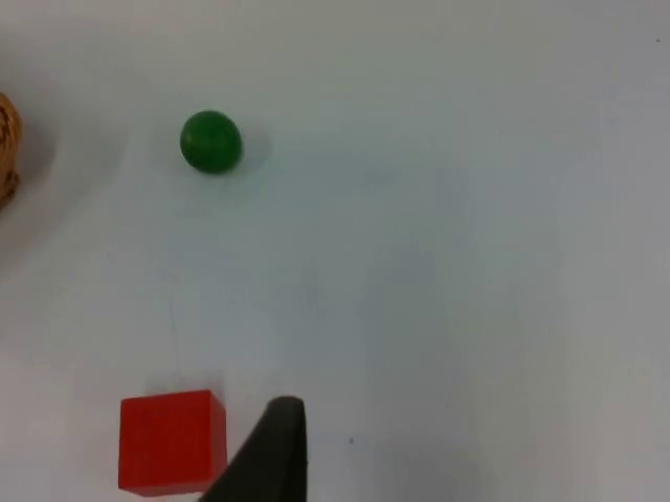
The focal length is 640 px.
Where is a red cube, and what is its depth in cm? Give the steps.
Location: (173, 452)
Opposite edges: (119, 445), (225, 441)
Size in pixels = sqrt((225 - 119)^2 + (445 - 441)^2) = 106 px
Real size: about 5.9 cm
Depth = focal length * real size / size in pixels = 640 * 5.9 / 106 = 35.6 cm
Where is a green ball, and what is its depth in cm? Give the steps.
Location: (210, 141)
Opposite edges: (211, 111), (211, 173)
Size in pixels = 173 - 111 = 62 px
Real size: about 4.3 cm
Depth = focal length * real size / size in pixels = 640 * 4.3 / 62 = 44.4 cm
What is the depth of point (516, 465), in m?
0.381
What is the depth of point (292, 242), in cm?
45.1
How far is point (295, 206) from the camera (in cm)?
46.4
